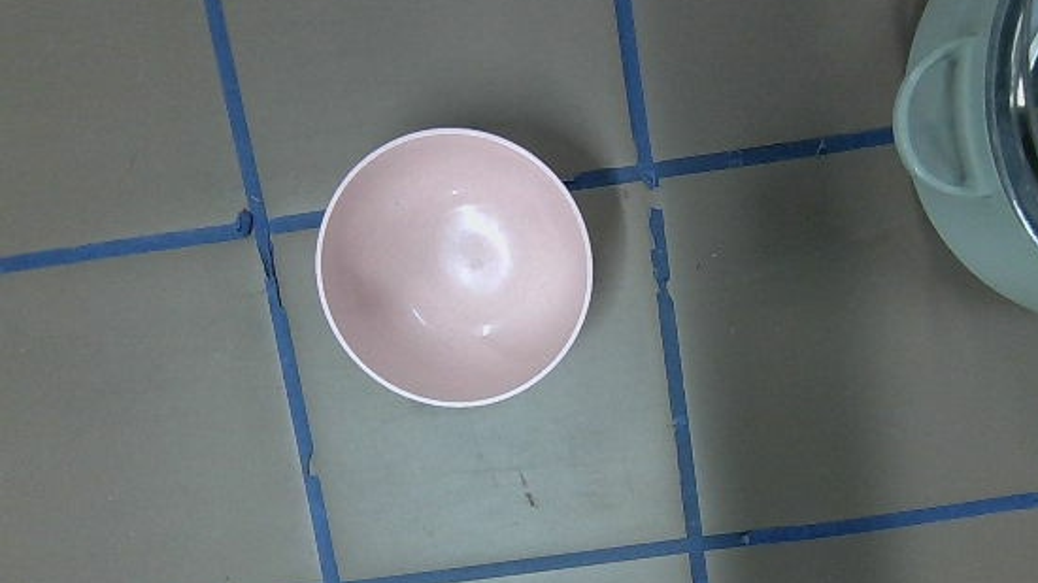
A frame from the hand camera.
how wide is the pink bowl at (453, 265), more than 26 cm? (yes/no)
No.
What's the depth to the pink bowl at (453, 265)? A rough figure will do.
53 cm.
